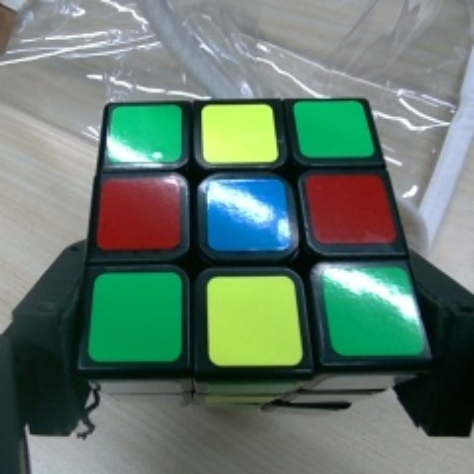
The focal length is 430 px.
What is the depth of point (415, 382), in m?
0.072
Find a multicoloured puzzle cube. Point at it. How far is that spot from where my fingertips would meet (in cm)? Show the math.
Where the fingertips would meet: at (230, 261), depth ≈ 11.2 cm
Multicoloured puzzle cube: at (251, 307), depth ≈ 6.0 cm
Ahead = object depth - fingertip depth = 6.0 - 11.2 = -5.2 cm
Right of the fingertips ≈ -0.1 cm
Down from the fingertips ≈ 0.3 cm
Distance = √(ahead² + right² + down²) = √((-5.2)² + (-0.1)² + 0.3²) = 5.2 cm
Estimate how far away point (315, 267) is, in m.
0.063
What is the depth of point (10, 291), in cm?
16.9
